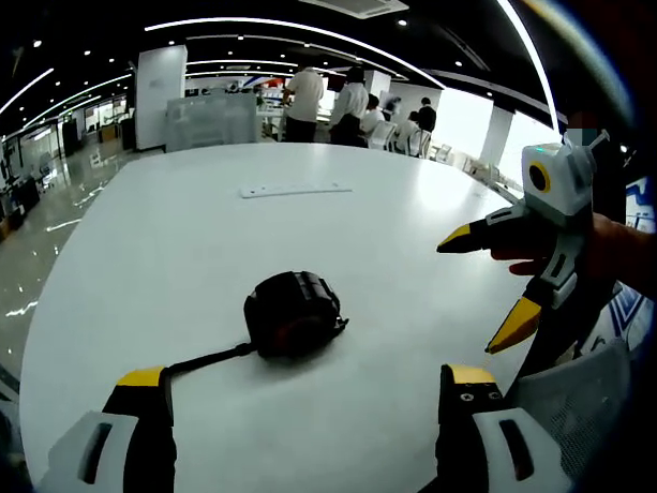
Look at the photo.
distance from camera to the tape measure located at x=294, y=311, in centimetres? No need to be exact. 18
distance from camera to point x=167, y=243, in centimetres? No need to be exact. 31
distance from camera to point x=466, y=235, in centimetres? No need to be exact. 18
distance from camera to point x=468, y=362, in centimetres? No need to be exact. 22
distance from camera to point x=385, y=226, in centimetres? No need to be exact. 45
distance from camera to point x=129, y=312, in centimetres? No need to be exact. 19
